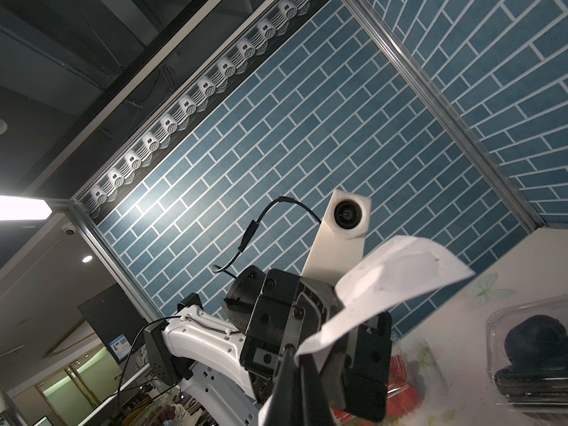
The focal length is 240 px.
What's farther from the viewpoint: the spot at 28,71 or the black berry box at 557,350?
the spot at 28,71

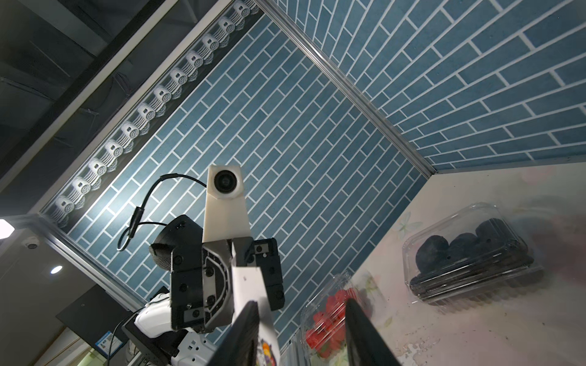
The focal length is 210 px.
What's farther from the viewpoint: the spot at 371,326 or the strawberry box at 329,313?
the strawberry box at 329,313

